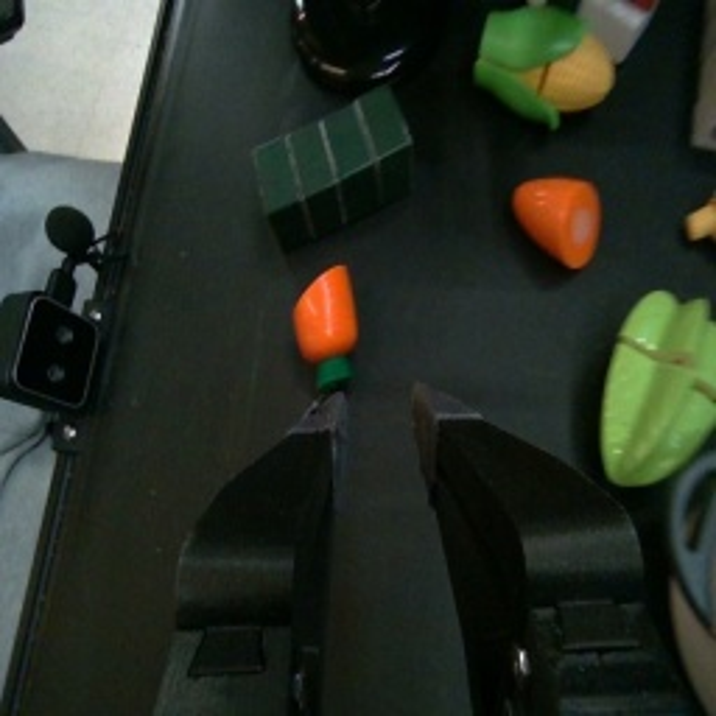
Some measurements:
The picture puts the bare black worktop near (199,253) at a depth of 30.2 centimetres.
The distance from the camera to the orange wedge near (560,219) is 24.6 centimetres.
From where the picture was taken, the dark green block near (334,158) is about 26.8 centimetres away.
